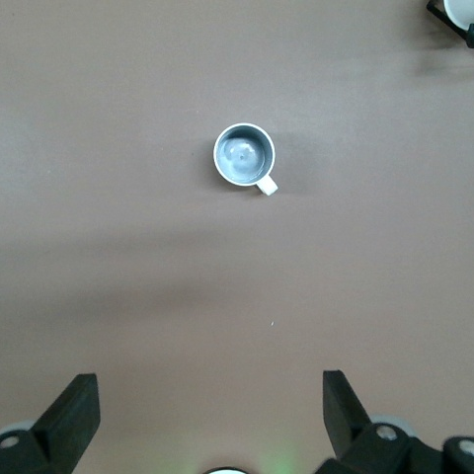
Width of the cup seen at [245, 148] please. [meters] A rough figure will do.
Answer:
0.09 meters.
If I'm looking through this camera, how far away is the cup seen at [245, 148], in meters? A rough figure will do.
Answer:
0.59 meters.
